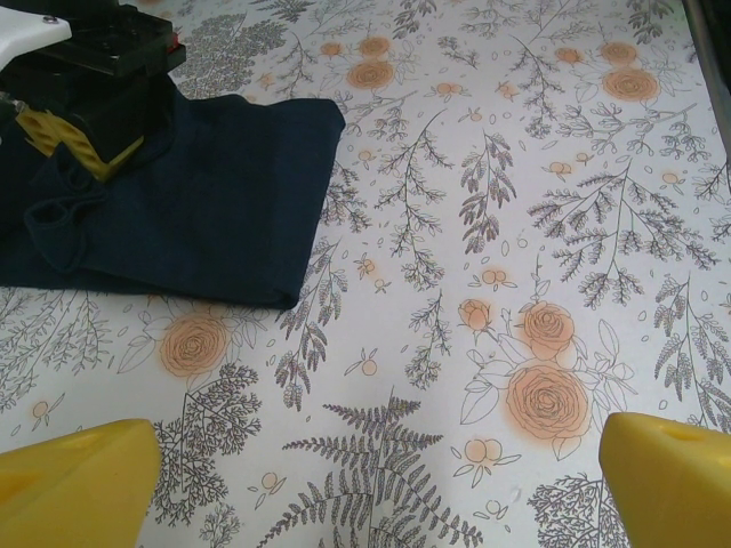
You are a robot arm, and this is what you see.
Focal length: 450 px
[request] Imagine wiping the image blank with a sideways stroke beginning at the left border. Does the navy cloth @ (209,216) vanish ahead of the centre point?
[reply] Yes.
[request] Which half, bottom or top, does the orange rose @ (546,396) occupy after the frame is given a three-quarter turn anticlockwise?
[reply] Bottom.
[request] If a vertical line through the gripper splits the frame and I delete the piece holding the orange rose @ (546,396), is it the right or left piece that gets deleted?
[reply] Right.
